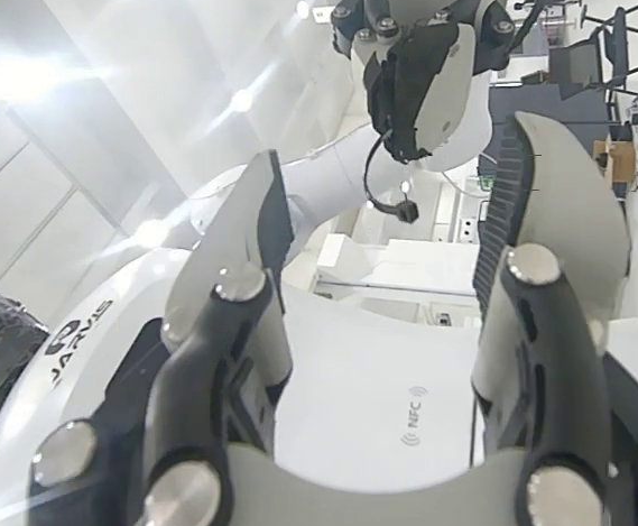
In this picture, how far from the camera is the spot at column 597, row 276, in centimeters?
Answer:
8.6 cm
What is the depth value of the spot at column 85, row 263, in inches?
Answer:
199.4 in
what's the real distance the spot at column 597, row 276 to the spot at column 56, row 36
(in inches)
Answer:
203.5 in
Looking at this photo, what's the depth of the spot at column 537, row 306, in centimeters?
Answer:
7.8 cm
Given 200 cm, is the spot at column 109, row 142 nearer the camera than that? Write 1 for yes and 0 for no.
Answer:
0
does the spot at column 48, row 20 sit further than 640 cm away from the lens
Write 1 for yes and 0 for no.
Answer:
0
